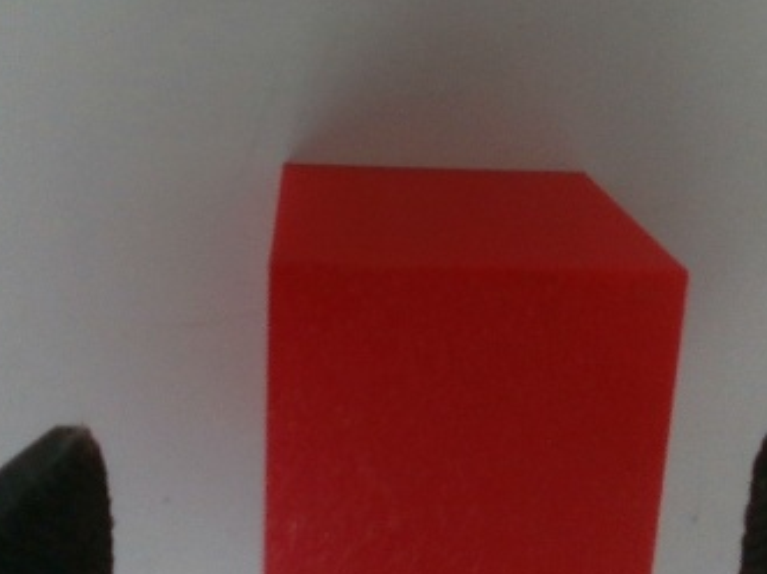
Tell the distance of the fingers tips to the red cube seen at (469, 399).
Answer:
About 0.014 metres
